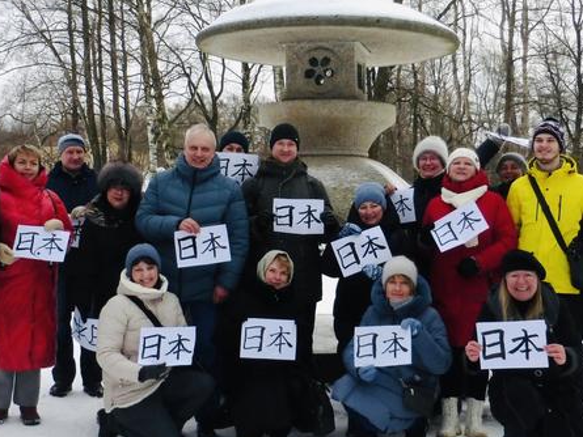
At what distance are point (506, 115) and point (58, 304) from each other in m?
18.6

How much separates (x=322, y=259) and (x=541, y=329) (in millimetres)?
1628

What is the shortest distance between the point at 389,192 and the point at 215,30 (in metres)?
2.33

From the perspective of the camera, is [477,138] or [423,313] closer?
[423,313]

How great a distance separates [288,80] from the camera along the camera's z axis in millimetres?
6866

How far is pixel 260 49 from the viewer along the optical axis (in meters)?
7.32

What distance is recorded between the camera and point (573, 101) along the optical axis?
26.7 meters

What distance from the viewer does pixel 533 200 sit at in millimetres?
4462

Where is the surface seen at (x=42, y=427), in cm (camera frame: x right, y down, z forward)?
(-161, 134, 500)

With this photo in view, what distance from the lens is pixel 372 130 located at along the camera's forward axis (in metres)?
6.93

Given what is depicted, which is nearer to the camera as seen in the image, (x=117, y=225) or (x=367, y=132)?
(x=117, y=225)

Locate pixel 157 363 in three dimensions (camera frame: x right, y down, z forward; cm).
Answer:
(-77, 83, 440)

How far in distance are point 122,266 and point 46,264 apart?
503mm

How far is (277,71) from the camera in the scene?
18.7 meters

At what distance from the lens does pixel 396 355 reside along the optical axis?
174 inches

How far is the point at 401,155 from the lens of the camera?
25161 millimetres

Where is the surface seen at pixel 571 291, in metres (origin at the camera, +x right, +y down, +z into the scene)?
(1.66, 0.43, 4.39)

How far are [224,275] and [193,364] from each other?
578 mm

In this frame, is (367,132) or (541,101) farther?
(541,101)

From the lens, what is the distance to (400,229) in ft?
16.4

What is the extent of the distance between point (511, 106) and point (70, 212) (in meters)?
18.8

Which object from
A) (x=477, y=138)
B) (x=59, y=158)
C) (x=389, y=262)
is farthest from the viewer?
(x=477, y=138)

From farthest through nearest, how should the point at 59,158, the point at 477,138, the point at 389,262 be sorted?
the point at 477,138, the point at 59,158, the point at 389,262
